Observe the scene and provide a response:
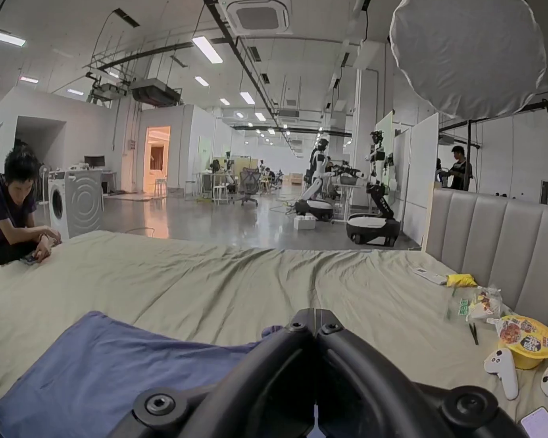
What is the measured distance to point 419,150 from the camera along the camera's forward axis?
8.564 ft

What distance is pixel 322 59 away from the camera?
5.581 meters

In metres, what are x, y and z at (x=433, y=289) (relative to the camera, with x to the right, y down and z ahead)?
(0.538, 0.251, 0.618)

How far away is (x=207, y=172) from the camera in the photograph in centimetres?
685.6

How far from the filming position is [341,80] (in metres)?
5.967

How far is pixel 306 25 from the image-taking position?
439.4 centimetres

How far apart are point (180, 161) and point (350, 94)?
584.1 centimetres

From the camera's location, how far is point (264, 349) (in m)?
0.075

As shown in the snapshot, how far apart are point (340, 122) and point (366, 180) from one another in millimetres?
4856

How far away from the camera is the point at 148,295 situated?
58.9 cm

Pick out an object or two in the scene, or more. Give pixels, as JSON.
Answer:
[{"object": "padded headboard", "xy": [545, 251]}]

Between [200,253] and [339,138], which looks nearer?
[200,253]

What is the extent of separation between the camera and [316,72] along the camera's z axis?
6.080 m

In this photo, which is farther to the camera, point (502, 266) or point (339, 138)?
point (339, 138)

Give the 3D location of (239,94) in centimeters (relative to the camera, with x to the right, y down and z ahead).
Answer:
(-133.5, -427.7, 709.9)

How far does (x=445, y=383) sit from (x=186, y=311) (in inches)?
24.13

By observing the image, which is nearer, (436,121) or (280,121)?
(436,121)

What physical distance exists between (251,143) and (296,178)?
201.8 cm
